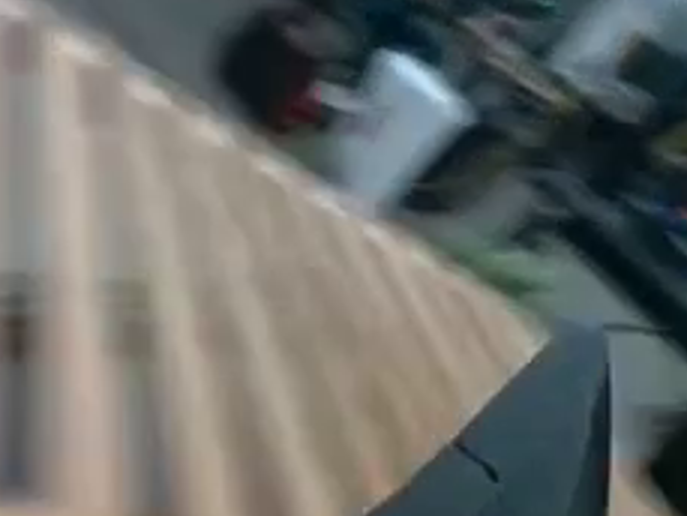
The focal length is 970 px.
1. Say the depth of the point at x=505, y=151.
380.0 centimetres
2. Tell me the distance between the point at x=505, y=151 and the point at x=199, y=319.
363.1 centimetres
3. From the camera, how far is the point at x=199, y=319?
25.9 centimetres
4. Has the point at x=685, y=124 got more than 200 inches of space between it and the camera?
no
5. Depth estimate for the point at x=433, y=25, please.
447.4 centimetres
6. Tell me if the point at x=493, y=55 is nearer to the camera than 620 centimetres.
yes
